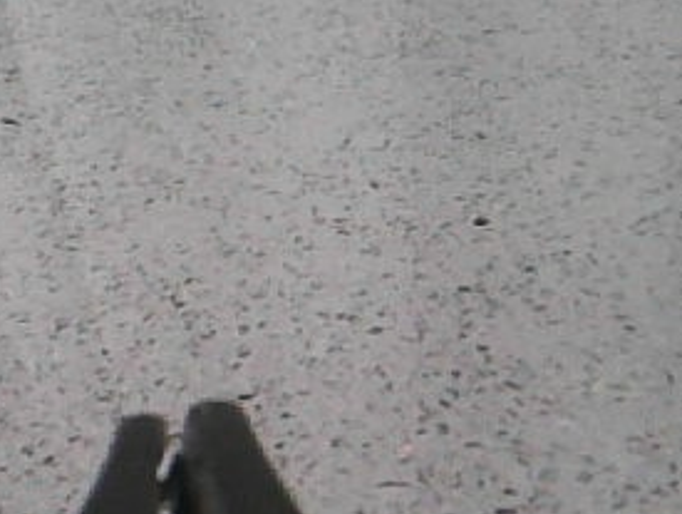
Q: So how far away from us is pixel (60, 36) in this picture (metres)? Round it.
A: 0.35
Q: What is the depth value of pixel (150, 127) (metres)? Round it.
A: 0.31
Q: Which is further into the scene, pixel (415, 333) or pixel (660, 93)?
A: pixel (660, 93)
Q: closer one? pixel (596, 13) / pixel (400, 202)
A: pixel (400, 202)
